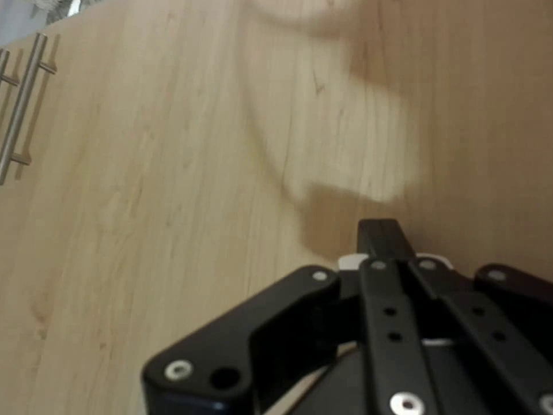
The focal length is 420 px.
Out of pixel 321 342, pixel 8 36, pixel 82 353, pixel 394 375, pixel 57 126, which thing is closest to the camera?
pixel 394 375

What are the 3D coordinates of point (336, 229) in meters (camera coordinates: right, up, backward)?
(0.040, -0.015, -0.279)

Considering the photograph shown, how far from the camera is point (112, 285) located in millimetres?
394

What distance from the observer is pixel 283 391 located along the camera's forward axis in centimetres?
10.9

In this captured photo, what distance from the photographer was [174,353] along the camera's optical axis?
3.63 inches

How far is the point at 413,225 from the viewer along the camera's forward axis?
24.0cm

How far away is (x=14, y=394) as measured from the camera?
0.426 meters

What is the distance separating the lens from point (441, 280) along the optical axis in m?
0.117

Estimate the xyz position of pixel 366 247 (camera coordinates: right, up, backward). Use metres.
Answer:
(0.032, -0.014, -0.149)

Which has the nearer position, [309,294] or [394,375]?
[394,375]

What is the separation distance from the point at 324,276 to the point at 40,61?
23.64 inches

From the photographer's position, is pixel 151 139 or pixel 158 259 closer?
pixel 158 259

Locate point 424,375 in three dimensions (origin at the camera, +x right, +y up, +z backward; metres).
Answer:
(0.026, -0.030, -0.073)

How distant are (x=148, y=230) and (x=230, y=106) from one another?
133 mm

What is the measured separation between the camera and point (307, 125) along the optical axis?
0.322 meters

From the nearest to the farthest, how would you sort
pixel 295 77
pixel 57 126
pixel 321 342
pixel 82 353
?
pixel 321 342
pixel 295 77
pixel 82 353
pixel 57 126

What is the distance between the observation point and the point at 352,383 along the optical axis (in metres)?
0.083

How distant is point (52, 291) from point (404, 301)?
43.1cm

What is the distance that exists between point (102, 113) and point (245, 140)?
0.221m

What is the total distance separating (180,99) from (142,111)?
54 millimetres

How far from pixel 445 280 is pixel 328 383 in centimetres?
5.2

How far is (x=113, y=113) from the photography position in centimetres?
47.8

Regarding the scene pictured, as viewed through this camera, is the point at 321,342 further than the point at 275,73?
No
